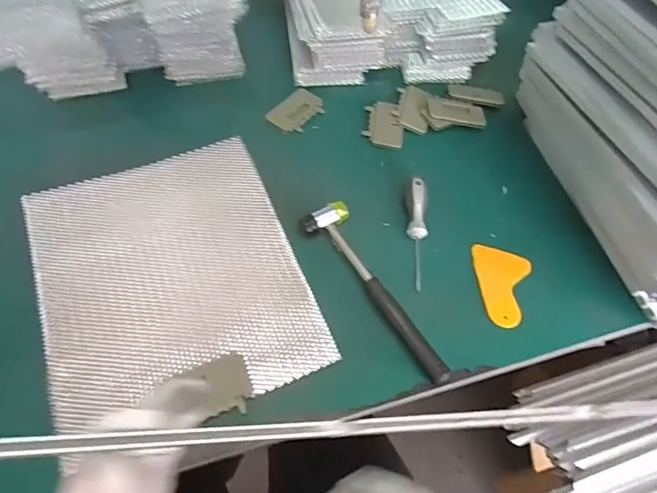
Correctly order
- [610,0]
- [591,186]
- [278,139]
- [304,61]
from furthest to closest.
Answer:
[304,61] → [278,139] → [591,186] → [610,0]

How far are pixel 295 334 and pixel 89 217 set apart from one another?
0.278 m

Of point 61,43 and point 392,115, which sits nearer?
point 61,43

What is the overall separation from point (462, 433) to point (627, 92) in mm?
926

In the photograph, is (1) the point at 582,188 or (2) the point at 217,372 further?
(1) the point at 582,188

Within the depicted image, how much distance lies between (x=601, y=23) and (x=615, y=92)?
2.85 inches

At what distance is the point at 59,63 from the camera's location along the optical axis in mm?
583

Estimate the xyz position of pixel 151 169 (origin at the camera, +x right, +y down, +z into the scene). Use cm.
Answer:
(-22.6, -9.8, 57.7)

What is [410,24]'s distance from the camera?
0.656 meters

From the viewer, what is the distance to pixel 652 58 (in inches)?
17.11

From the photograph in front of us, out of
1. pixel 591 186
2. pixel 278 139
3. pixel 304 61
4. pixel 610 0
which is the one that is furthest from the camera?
pixel 304 61

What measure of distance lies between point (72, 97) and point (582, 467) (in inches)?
33.02

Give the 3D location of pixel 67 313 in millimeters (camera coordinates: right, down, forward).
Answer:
(-272, 70, 471)

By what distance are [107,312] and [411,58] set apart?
21.90 inches

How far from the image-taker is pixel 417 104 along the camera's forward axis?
668mm

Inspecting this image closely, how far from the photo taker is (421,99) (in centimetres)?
67.3

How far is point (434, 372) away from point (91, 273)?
383 mm

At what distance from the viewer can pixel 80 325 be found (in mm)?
466

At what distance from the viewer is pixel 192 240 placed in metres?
0.540

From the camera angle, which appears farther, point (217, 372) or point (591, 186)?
point (591, 186)

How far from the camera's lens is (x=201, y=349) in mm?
478

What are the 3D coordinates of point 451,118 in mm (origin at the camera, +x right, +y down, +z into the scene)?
(181, -187, 662)

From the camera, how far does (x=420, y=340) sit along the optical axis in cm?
48.3
